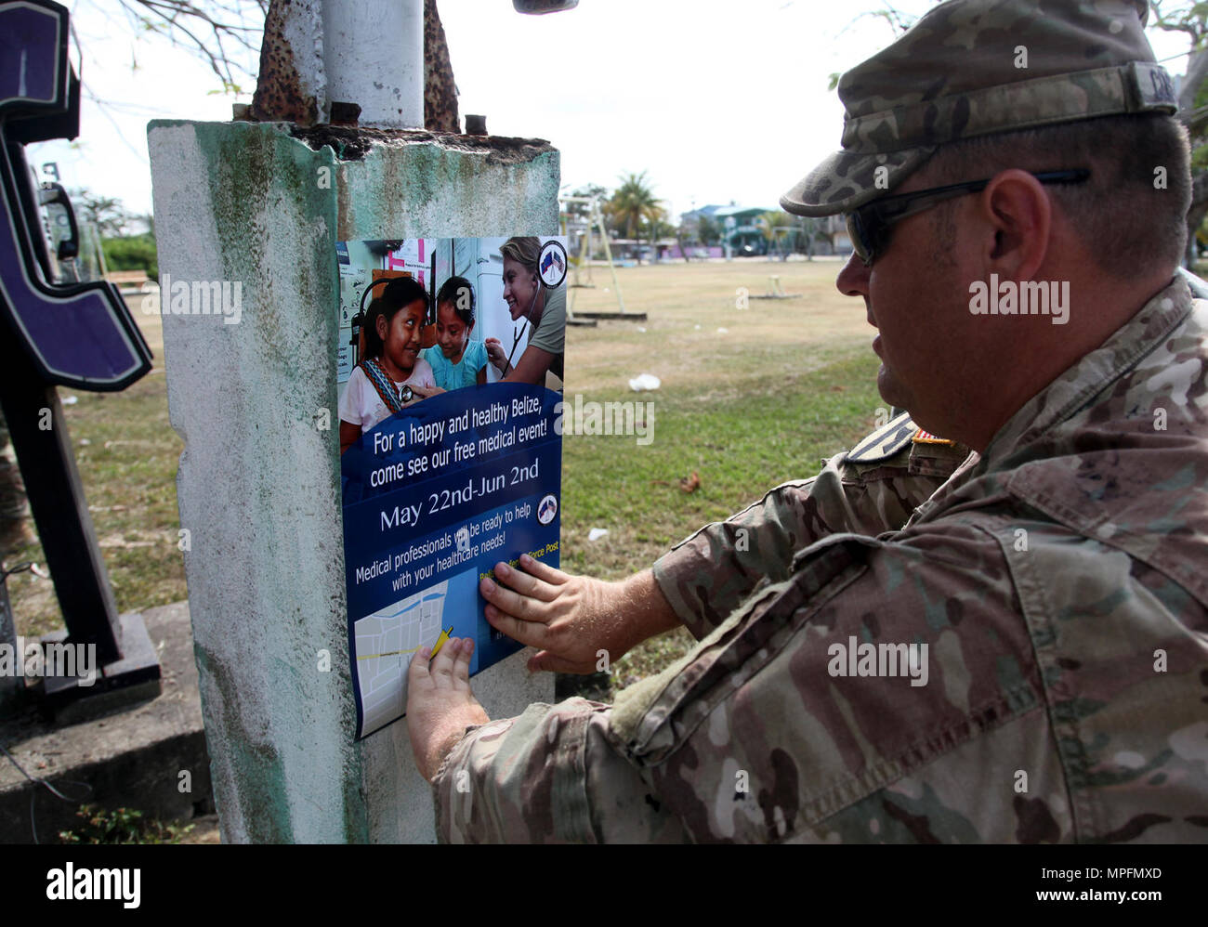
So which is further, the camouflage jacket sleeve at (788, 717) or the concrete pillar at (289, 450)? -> The concrete pillar.
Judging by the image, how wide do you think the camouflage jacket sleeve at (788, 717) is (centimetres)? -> 16.0 centimetres.
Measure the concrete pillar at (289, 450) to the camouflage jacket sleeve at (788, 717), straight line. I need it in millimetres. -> 471 millimetres.
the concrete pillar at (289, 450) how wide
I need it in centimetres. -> 36.9 centimetres.
